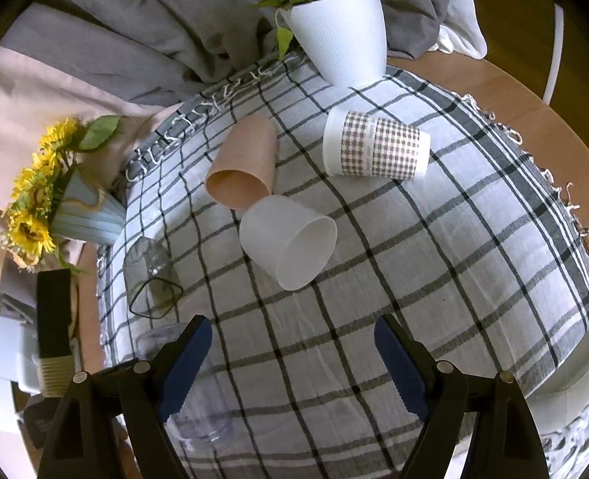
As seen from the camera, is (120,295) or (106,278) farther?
(106,278)

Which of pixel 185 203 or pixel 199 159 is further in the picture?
pixel 199 159

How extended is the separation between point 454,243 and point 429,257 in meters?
0.029

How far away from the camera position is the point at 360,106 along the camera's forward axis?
28.2cm

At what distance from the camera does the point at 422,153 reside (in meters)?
0.176

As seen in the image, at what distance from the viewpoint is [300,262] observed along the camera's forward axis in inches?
7.56

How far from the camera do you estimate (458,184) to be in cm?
19.5

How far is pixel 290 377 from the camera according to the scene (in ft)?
0.623

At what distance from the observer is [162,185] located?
1.290 feet

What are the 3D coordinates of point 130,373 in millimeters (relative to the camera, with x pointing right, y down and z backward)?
(-60, 48, -63)

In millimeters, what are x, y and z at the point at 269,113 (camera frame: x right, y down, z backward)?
(-39, -202, -348)

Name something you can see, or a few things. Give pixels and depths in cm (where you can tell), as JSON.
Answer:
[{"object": "checked band", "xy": [375, 145]}, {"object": "pink cup", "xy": [244, 164], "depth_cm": 22.3}, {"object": "white planter", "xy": [340, 29]}, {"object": "frosted white cup", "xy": [289, 241], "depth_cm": 16.8}]

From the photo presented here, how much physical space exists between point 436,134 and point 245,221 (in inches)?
9.10

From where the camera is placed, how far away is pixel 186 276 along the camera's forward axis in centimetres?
28.2

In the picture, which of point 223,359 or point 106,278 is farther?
point 106,278

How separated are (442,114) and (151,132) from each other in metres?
0.533

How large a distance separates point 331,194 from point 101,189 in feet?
1.393

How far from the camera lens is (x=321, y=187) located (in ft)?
0.835
